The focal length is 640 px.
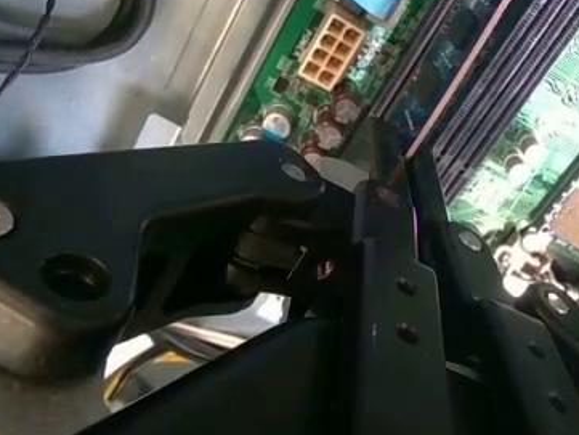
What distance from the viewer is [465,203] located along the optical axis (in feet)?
0.62

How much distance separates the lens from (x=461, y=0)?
5.99 inches

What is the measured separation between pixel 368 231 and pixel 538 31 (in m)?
0.09

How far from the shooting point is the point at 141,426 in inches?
2.58

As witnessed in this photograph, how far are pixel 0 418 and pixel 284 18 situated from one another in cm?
12.6

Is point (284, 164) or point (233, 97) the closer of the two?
point (284, 164)

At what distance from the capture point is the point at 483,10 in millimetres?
149

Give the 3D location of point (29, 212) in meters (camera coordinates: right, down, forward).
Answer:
(-0.030, -0.001, 0.078)

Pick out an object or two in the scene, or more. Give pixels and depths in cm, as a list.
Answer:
- ram [489, 13]: 14.8 cm

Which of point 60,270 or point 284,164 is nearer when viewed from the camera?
point 60,270

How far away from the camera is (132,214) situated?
85 millimetres

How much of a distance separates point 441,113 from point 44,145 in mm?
122

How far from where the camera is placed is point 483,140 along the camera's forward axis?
173mm

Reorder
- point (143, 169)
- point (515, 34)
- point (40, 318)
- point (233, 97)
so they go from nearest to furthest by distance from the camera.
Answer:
point (40, 318)
point (143, 169)
point (515, 34)
point (233, 97)

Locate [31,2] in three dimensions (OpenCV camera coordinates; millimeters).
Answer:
(-72, -60, 183)

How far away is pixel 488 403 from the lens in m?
0.08

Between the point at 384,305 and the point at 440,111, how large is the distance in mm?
88

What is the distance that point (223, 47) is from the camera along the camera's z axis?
18.2cm
